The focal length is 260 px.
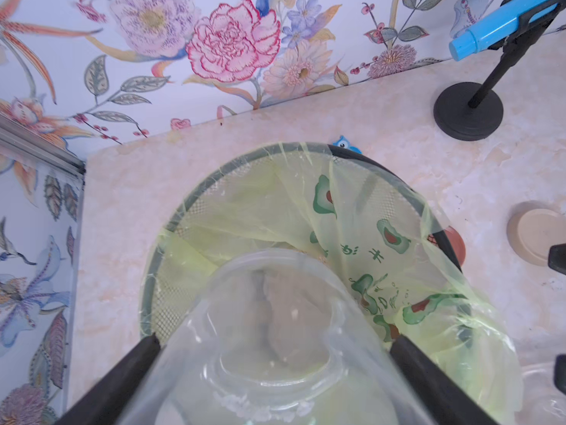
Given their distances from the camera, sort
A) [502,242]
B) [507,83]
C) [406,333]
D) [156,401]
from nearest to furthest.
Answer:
[156,401] < [406,333] < [502,242] < [507,83]

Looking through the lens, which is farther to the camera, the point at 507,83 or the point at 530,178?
the point at 507,83

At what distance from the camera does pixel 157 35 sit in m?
0.370

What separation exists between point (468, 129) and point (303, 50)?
31.9cm

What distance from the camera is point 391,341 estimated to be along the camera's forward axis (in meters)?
0.225

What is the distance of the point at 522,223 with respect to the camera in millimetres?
408

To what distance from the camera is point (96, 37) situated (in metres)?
0.355

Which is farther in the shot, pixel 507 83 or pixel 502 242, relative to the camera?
pixel 507 83

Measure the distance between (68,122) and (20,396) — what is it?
463 millimetres

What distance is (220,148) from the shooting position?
1.746 ft

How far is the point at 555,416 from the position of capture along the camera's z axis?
0.359m

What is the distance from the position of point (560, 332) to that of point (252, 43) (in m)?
0.612

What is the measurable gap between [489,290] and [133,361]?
0.495 metres

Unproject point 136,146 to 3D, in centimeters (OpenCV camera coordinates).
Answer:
(-32.5, -13.8, 56.3)

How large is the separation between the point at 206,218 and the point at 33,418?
1.795 ft

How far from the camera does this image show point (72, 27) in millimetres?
337

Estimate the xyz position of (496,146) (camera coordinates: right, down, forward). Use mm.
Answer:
(378, -109, 463)

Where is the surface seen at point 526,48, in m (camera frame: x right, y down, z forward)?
(0.327, -0.207, 0.349)

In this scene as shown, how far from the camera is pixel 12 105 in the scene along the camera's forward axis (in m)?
0.432

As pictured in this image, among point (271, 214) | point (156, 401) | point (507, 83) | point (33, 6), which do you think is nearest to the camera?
point (156, 401)

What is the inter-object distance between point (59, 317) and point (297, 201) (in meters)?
0.580

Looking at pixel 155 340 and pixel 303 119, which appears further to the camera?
pixel 303 119

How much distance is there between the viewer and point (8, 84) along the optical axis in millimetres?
393
